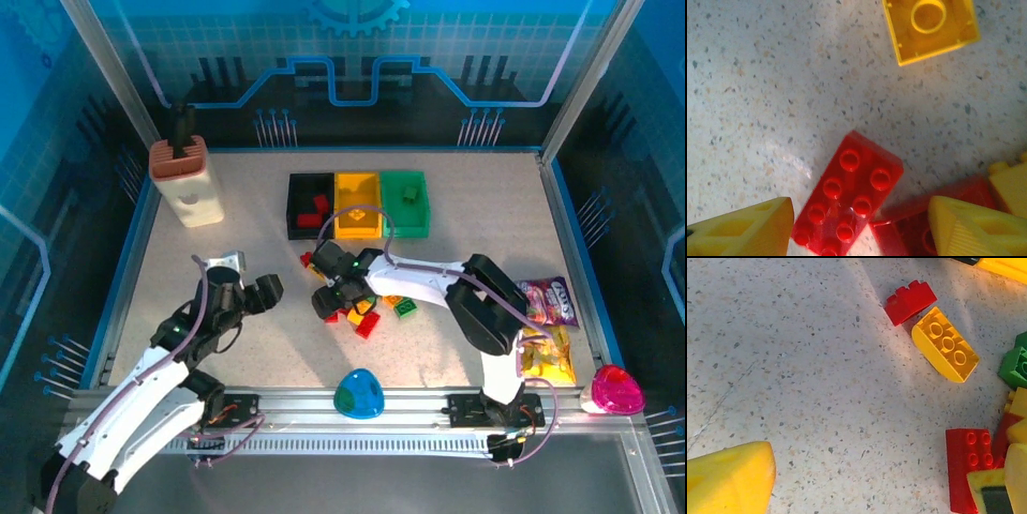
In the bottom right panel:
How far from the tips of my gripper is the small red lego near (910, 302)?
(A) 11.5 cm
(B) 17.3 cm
B
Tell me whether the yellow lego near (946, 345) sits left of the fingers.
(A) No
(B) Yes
A
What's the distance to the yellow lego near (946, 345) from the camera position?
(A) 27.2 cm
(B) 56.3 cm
A
